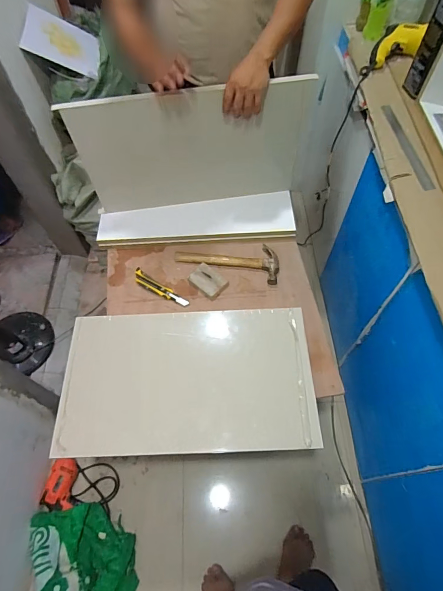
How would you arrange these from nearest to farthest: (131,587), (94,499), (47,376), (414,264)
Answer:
(414,264) → (131,587) → (94,499) → (47,376)

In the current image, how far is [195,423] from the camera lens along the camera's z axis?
1.075 metres

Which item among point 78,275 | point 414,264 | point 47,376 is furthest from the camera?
point 78,275

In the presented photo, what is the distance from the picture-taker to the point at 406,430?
3.129 ft

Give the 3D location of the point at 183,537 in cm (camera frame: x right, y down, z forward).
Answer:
(-12.6, 81.2, 118.8)

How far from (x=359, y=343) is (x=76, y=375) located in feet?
2.938

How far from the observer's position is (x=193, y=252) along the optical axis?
111.4 cm

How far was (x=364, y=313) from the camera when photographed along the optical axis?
1.155 metres

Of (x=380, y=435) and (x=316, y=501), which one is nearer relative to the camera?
(x=380, y=435)

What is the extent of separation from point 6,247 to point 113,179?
37.14 inches

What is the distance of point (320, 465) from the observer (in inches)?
50.34

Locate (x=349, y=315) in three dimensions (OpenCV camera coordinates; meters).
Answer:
(0.460, 0.073, 1.275)

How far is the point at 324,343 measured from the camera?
3.093ft

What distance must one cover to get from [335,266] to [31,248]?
55.10 inches

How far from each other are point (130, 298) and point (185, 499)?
744mm

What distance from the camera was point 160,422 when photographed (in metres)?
1.049

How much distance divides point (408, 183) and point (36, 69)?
1.308m

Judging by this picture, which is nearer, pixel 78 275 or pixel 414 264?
pixel 414 264

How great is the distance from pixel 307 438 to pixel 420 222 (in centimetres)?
56.3

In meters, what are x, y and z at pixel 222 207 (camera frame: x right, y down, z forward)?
(0.002, -0.285, 1.147)

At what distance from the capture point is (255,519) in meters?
1.211

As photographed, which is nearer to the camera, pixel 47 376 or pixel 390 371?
pixel 390 371

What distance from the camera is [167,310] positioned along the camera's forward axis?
1023mm
